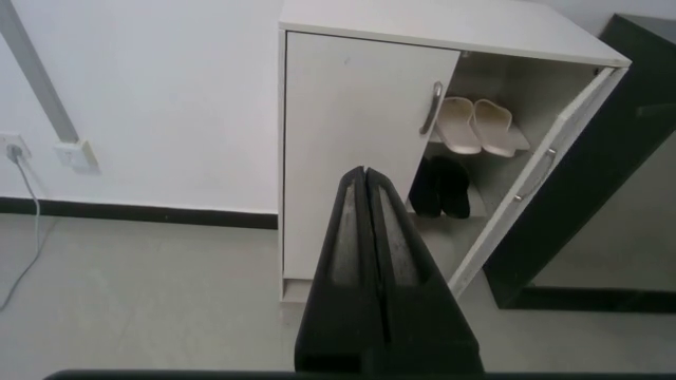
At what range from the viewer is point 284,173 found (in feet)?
1.442

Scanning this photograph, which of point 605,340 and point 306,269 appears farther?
point 605,340

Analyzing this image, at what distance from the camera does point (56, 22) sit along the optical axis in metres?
0.505

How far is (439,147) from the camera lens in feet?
2.179

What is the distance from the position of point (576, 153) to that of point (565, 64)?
0.185 meters

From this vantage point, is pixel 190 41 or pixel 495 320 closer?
pixel 190 41

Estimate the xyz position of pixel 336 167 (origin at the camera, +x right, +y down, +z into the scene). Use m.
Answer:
(-0.001, -0.033, 0.439)

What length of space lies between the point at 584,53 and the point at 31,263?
0.990 meters

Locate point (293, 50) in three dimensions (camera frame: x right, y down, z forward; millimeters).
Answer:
(-41, -136, 329)

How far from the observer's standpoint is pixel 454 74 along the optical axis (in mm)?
571

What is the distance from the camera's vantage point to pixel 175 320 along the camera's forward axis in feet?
2.154

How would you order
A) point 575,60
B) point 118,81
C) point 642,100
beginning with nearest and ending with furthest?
point 575,60, point 642,100, point 118,81

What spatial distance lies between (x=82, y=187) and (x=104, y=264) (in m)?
0.168

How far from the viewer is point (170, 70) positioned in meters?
0.554

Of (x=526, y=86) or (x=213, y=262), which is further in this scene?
(x=213, y=262)

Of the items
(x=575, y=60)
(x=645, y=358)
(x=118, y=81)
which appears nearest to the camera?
(x=575, y=60)

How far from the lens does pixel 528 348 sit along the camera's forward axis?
704mm

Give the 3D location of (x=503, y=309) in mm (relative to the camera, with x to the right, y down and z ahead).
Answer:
(363, 253, 753)

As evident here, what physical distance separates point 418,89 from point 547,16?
0.782 feet

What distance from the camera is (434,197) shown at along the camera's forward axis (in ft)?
1.970

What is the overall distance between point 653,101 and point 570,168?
0.148 metres

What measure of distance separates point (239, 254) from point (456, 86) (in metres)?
0.554

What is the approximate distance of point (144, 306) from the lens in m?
0.667
